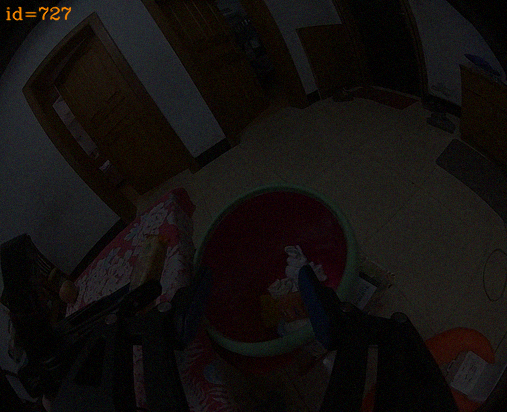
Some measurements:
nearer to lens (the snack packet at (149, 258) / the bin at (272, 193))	snack packet
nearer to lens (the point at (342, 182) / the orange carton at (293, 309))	orange carton at (293, 309)
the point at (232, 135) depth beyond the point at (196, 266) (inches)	55.9
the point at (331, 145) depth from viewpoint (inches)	47.1
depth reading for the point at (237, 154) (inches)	65.2
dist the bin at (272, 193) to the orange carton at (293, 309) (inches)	8.8
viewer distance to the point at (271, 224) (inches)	14.1
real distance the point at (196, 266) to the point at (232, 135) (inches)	65.9
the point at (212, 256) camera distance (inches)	12.9
